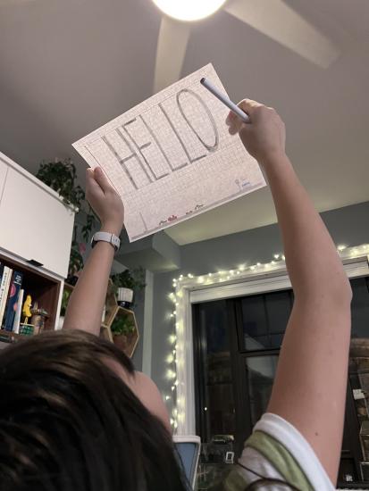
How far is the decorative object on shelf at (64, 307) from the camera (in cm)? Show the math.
Edge pixels: (68, 290), (57, 329)
Real size: about 20.2 cm
Size in pixels = sqrt((68 - 57)^2 + (329 - 290)^2) = 41 px
Focal length: about 380 px
Depth = focal length * real size / size in pixels = 380 * 20.2 / 41 = 187.2 cm
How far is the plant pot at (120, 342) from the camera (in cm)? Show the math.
Edge pixels: (123, 335), (123, 351)
Real size: about 10.1 cm
Size in pixels = 351 - 335 = 16 px
Depth = focal length * real size / size in pixels = 380 * 10.1 / 16 = 239.9 cm
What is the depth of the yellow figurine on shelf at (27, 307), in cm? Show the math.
Edge pixels: (27, 294), (26, 324)
Real size: about 12.2 cm
Size in pixels = sqrt((27 - 26)^2 + (324 - 294)^2) = 30 px
Depth = focal length * real size / size in pixels = 380 * 12.2 / 30 = 154.5 cm
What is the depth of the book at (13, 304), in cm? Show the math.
Edge pixels: (18, 271), (6, 331)
Real size: about 23.9 cm
Size in pixels = sqrt((18 - 6)^2 + (331 - 271)^2) = 61 px
Depth = focal length * real size / size in pixels = 380 * 23.9 / 61 = 148.9 cm
